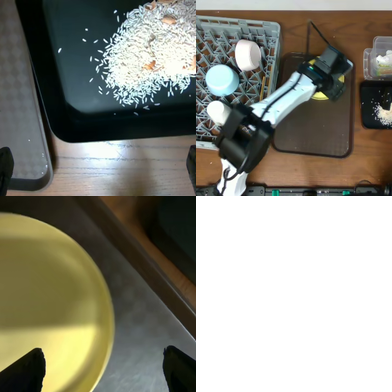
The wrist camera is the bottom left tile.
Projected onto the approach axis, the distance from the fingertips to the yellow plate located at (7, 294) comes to 3 inches.
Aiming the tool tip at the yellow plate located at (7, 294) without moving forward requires 3 inches to the left and 0 inches up.
